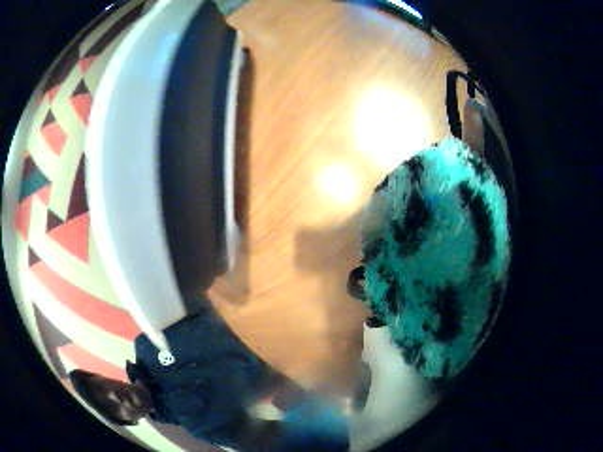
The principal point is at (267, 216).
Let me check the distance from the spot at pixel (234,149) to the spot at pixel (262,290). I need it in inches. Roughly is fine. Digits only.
7
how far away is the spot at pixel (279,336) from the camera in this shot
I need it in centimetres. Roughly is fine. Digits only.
18
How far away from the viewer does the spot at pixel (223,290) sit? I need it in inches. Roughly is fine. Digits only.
9
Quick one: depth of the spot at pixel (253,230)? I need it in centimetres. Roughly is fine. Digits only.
16
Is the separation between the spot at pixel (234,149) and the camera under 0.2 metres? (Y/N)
Y
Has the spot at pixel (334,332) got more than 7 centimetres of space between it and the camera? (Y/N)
Y
